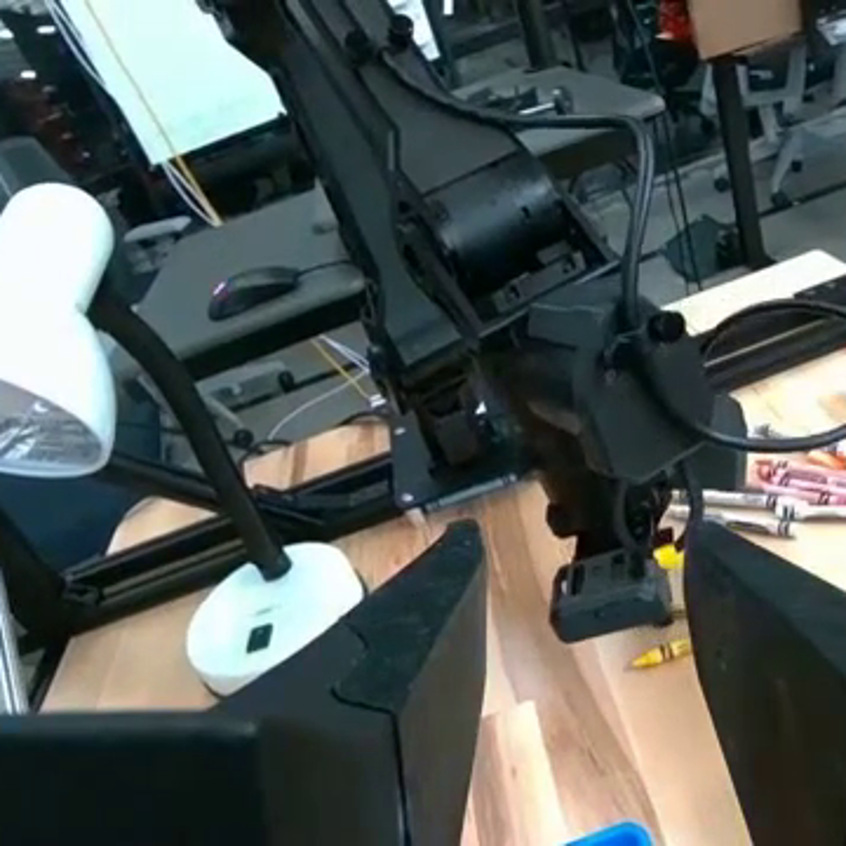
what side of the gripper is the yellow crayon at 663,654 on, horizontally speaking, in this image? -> Right
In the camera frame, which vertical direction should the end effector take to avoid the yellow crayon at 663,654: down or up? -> Up
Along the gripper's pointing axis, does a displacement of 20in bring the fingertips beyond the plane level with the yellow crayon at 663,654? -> Yes
